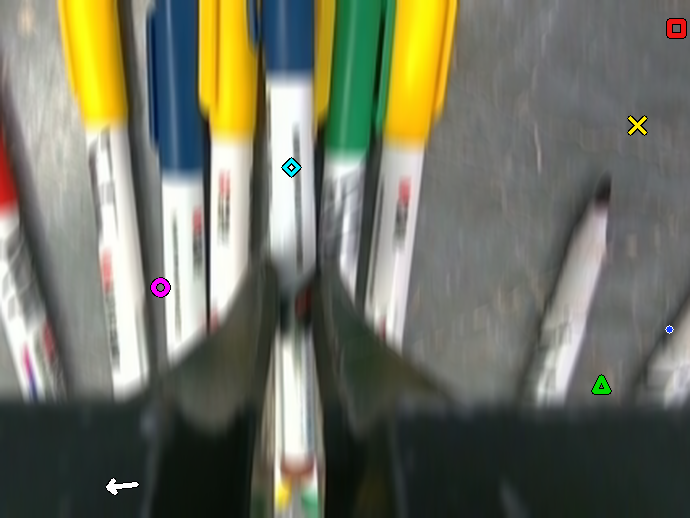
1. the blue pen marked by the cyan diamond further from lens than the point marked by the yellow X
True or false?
false
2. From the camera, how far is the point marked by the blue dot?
17.5 cm
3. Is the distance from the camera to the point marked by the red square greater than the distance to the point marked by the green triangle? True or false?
false
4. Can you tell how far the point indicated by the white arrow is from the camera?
3.4 cm
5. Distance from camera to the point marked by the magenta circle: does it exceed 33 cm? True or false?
false
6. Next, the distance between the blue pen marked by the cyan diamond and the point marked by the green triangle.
10.8 cm
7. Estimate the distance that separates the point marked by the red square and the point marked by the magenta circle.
14.1 cm
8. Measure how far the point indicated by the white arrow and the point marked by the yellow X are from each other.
15.5 cm
